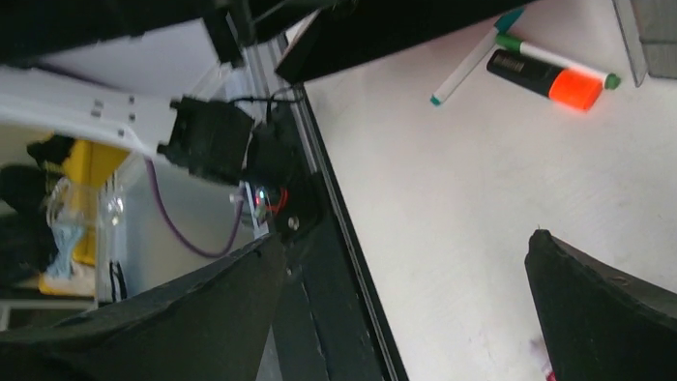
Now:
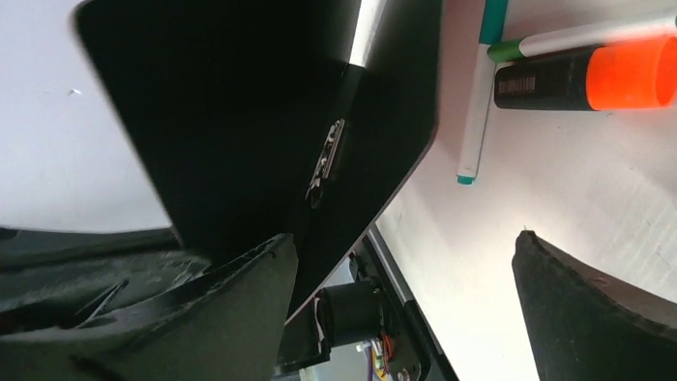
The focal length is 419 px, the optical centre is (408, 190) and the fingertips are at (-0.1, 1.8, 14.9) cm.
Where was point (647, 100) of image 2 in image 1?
[578, 104]
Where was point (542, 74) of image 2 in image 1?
[528, 65]
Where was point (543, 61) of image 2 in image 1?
[530, 59]
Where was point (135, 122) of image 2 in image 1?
out of view
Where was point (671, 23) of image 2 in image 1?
[603, 77]
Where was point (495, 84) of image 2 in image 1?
[492, 55]
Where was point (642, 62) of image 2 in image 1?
[585, 86]
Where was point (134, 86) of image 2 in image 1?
out of view
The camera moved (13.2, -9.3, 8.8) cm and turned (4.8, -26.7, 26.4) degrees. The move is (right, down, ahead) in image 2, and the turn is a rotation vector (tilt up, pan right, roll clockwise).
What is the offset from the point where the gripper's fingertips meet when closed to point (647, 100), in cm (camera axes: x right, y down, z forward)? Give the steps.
Same point in image 1: (578, 104)
Lens distortion: small
Without the rotation = (578, 104) rotated by (-4.8, 26.7, -26.4) degrees = (787, -25)
Disparity in x = 787 - 647 = 140 px
Pixels from centre = 787 - 408 = 379 px
Depth = (focal length × move right - pixels from centre × move ahead) / disparity = (419 × 13.2 - 379 × 8.8) / 140 = (5530.8 - 3335.2) / 140 = 2195.6 / 140 = 15.7 cm
Right of the camera = (x - centre x) × depth / focal length = (647 - 408) × 15.7 / 419 = 9.0 cm
Down from the camera = (y - centre y) × depth / focal length = (100 - 190) × 15.7 / 419 = -3.4 cm
Offset = (right, down, depth) - fingertips = (9.0, -3.4, 15.7) - (-0.1, 1.8, 14.9) = (9.1, -5.2, 0.8) cm
If I closed now, would that point be between the fingertips? no
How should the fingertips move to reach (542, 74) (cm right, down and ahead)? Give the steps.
Same point in image 1: (528, 65)
Lens distortion: small
Without the rotation = (528, 65) rotated by (-4.8, 26.7, -26.4) degrees = (690, -23)
Disparity in x = 690 - 542 = 148 px
Pixels from centre = 690 - 408 = 282 px
Depth = (focal length × move right - pixels from centre × move ahead) / disparity = (419 × 13.2 - 282 × 8.8) / 148 = (5530.8 - 2481.6) / 148 = 3049.2 / 148 = 20.6 cm
Right of the camera = (x - centre x) × depth / focal length = (542 - 408) × 20.6 / 419 = 6.6 cm
Down from the camera = (y - centre y) × depth / focal length = (74 - 190) × 20.6 / 419 = -5.7 cm
Offset = (right, down, depth) - fingertips = (6.6, -5.7, 20.6) - (-0.1, 1.8, 14.9) = (6.7, -7.5, 5.7) cm
If I closed now, would that point be between the fingertips? no
